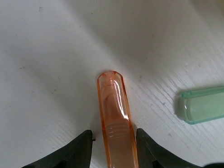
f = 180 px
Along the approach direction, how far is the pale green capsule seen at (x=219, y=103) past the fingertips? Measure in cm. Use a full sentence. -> Along where the gripper points, the separation between its tips and the pale green capsule seen at (x=219, y=103) is 1.3 cm.
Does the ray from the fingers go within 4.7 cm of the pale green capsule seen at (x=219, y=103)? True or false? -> False
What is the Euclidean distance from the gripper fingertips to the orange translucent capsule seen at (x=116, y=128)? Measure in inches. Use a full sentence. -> The orange translucent capsule seen at (x=116, y=128) sits 0.3 in from the gripper's fingertips.
